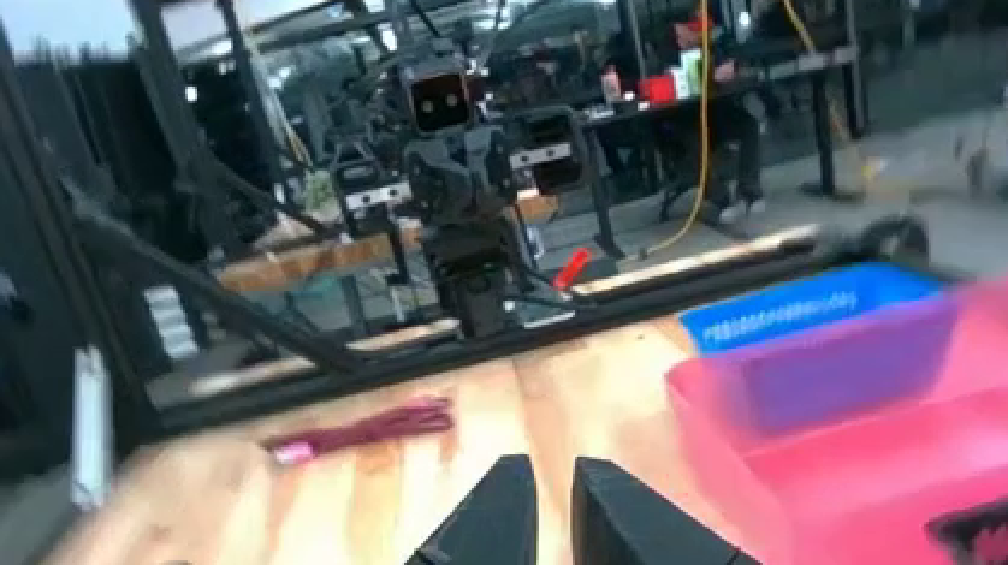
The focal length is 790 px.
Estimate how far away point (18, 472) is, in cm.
77.3
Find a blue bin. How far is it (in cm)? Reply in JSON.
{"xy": [809, 304], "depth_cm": 58.1}
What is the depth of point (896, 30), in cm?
454.7
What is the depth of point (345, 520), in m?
0.527
